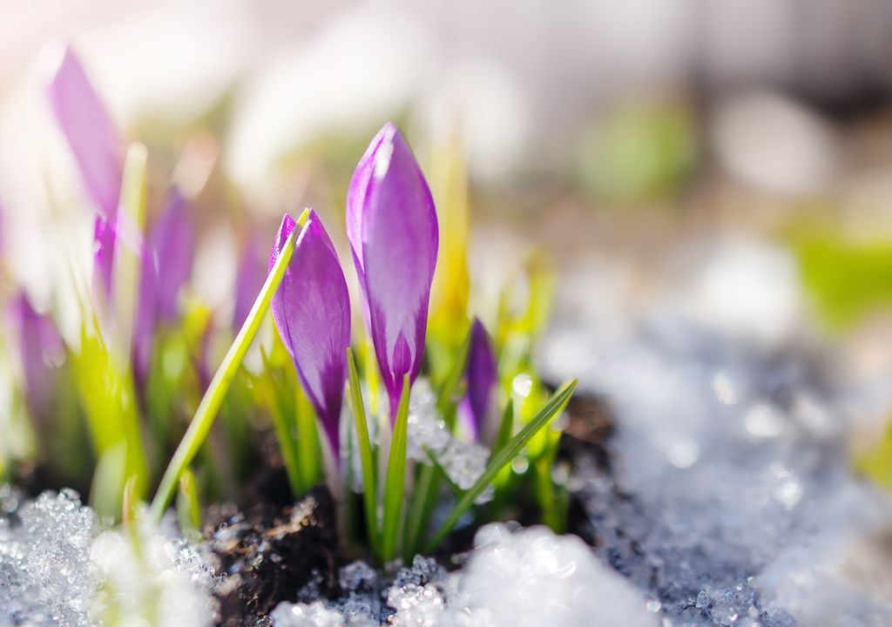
If I'm looking through this camera, how far away is the point at (619,410), in cm? Answer in a sentence. The camera is 23.7 cm from the point at (619,410).
Which is the far one, the point at (747,527) or the green leaf @ (221,380)? Answer in a sentence. The point at (747,527) is further.
Estimate how far from the lens the purple crocus bud @ (393,253) is. I need it in cm. Tell me briefly. Depth: 15.2 cm.
Depth reading at the point at (701,491), in cm? Tell me briefly. Roughly 20.9 cm from the viewpoint.
The point at (24,314) is how far from the camera, in cm? Answer in a sentence. It's roughly 19.5 cm from the lens.
